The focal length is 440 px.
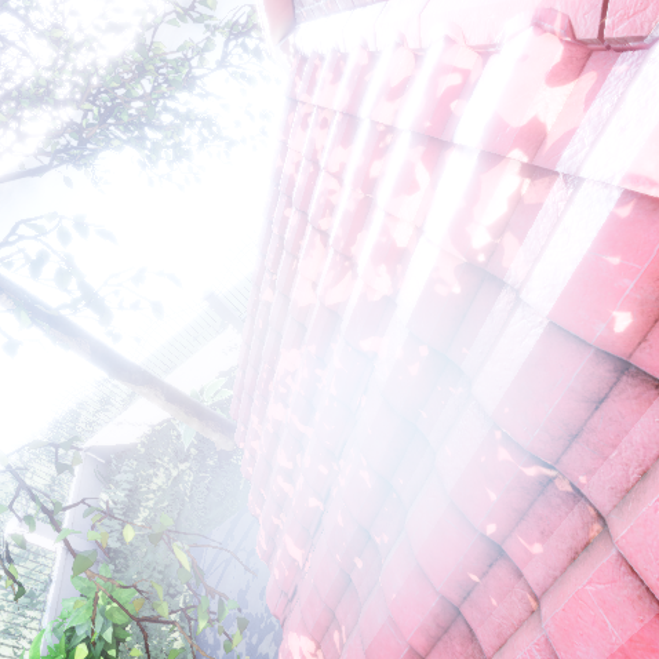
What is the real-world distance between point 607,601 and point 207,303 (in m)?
11.5

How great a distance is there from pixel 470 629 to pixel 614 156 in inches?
70.2

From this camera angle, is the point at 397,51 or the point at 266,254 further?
the point at 266,254

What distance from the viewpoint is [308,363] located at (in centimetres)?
347

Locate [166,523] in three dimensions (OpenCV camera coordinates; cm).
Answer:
(-95, 112, 245)

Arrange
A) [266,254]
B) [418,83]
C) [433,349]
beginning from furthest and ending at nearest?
[266,254]
[418,83]
[433,349]

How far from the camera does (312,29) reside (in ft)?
12.8

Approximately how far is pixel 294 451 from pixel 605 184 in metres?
3.04

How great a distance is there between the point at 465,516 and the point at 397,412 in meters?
0.61

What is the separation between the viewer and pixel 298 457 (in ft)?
12.3

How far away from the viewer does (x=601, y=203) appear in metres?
1.35

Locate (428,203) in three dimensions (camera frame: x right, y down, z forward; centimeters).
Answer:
(48, -62, 226)

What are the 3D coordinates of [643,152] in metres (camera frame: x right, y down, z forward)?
(0.81, -0.46, 1.23)

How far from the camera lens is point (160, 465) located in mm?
12115

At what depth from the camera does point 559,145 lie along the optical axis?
1.58 meters

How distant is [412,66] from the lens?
2.51 metres

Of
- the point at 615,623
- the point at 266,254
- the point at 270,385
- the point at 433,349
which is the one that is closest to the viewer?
the point at 615,623

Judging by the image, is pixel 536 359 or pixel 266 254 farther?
pixel 266 254

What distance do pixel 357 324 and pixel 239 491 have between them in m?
8.60

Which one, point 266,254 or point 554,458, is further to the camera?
point 266,254

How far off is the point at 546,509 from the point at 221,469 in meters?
10.0

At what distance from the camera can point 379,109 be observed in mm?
2641

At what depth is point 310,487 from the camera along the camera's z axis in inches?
128
